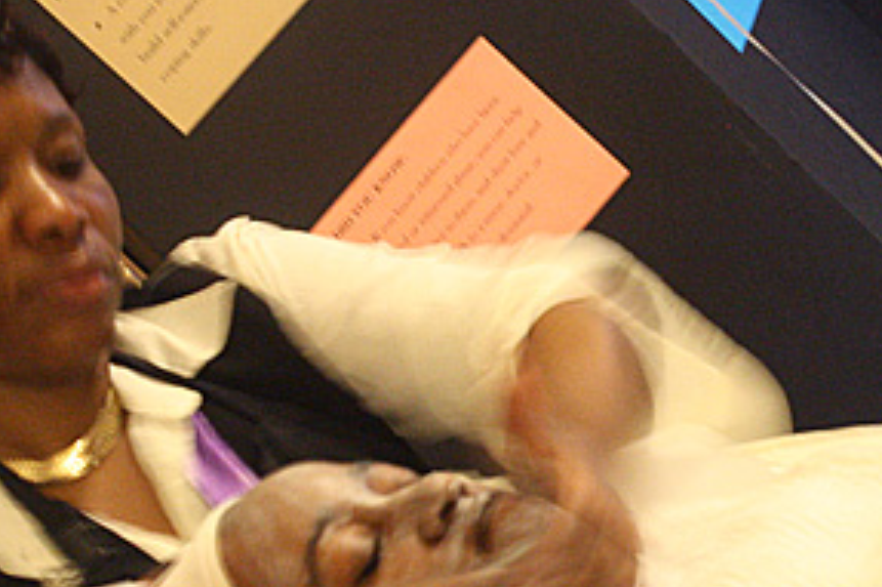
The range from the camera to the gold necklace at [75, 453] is 1.157 metres.
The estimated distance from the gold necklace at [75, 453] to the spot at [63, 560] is 0.070 metres.
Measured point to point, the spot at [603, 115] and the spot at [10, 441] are 0.501 metres apart.
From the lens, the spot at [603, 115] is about 1.414 metres away.
